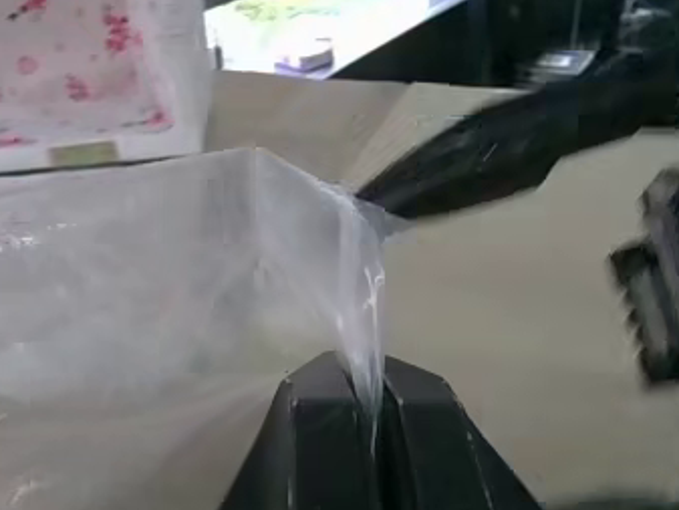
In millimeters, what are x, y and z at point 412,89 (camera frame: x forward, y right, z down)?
(612, 53, -121)

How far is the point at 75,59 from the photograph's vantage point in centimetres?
49.9

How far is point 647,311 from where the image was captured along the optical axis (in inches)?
6.83

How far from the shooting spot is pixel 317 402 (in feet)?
0.253

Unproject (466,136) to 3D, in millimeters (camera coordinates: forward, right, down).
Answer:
(167, 25, -24)

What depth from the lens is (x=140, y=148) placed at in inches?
18.14

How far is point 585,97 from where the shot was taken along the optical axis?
0.531 ft

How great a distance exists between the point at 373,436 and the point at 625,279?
123mm

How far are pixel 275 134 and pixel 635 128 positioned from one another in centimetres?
39.0

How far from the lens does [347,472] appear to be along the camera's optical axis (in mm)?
68

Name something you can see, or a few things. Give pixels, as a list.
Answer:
- clear plastic bag [25,464]

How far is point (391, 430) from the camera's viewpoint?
0.076 m

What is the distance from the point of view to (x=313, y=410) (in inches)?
2.97

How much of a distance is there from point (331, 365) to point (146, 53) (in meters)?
0.434

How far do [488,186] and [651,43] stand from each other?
0.040m
